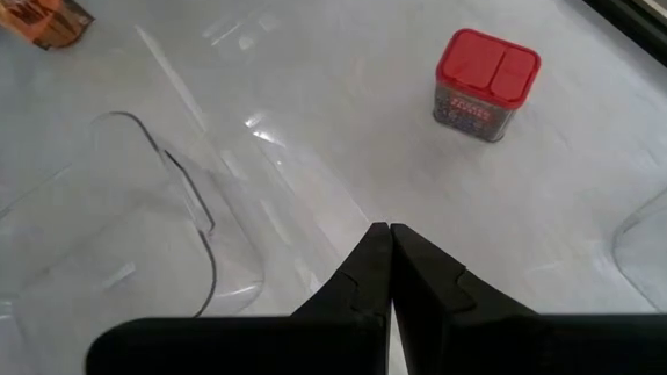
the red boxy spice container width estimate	0.064 m
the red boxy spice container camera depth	0.266 m
